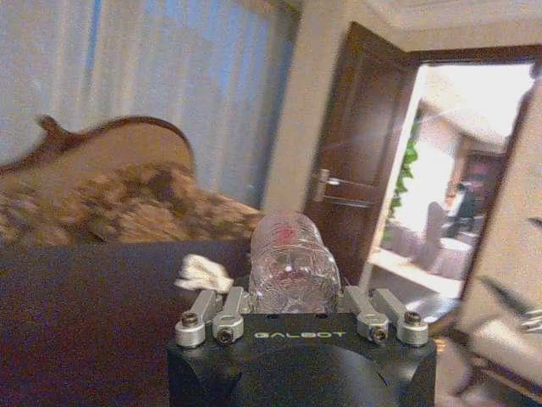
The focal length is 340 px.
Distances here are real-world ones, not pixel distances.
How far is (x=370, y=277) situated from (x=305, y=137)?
6.239 ft

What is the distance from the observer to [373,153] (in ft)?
8.769

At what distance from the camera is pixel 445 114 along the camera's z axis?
277.1 cm

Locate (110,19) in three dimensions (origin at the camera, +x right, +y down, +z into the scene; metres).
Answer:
(-1.063, -1.229, 2.172)

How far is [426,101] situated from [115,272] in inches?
116.86

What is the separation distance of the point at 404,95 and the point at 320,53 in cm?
77.9

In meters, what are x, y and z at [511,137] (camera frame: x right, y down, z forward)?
(1.597, -0.465, 2.213)

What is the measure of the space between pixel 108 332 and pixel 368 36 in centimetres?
256.2

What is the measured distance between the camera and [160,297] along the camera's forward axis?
1.570ft

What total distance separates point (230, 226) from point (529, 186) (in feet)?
6.431

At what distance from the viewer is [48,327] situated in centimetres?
36.2

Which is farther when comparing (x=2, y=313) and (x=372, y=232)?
(x=372, y=232)

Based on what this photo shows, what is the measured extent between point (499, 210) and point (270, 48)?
2343 millimetres

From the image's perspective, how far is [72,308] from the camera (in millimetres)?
406

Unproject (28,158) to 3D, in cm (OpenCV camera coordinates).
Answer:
(-114.4, -23.0, 154.9)

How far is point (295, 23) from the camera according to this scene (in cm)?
321.7

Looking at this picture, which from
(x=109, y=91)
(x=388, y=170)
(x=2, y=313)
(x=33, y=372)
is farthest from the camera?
(x=388, y=170)

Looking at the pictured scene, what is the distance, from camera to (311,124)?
8.260 ft

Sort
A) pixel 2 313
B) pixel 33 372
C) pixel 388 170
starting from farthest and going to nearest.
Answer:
pixel 388 170, pixel 2 313, pixel 33 372

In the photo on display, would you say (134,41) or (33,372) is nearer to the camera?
(33,372)

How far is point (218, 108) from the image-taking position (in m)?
2.898

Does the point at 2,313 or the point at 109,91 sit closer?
the point at 2,313

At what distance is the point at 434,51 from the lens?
264.0cm
